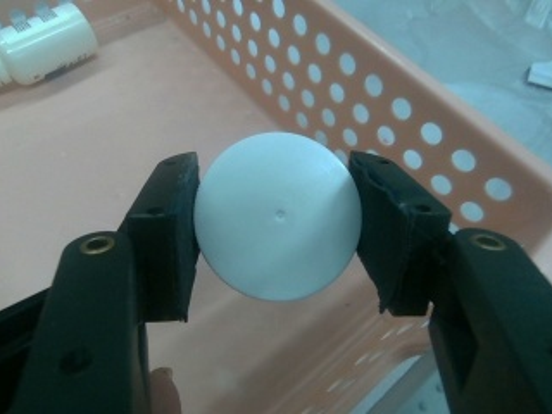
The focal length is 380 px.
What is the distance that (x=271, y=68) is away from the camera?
0.198 m

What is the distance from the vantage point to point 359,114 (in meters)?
0.167

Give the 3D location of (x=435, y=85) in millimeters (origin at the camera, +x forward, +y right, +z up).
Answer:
(136, 56, 43)

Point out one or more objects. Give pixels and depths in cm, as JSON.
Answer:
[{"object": "round white container", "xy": [278, 216], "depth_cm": 8.1}]

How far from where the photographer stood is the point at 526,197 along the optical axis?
0.127 metres

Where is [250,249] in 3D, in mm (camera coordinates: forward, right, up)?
(81, -6, -9)

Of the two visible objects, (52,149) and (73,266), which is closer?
(73,266)

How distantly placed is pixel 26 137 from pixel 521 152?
23.5 centimetres

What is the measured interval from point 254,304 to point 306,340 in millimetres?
28

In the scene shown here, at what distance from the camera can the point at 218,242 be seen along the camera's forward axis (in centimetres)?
8.2

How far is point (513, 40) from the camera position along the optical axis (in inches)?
11.19

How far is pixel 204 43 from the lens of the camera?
0.239 m

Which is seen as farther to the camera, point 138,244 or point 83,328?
point 138,244

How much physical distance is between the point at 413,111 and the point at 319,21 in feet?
0.179

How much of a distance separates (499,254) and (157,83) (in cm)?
21.8

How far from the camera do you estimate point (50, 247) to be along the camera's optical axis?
0.574 feet

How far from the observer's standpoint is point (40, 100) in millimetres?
216

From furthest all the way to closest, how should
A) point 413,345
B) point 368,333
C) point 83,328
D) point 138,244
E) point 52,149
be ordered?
point 52,149, point 368,333, point 413,345, point 138,244, point 83,328
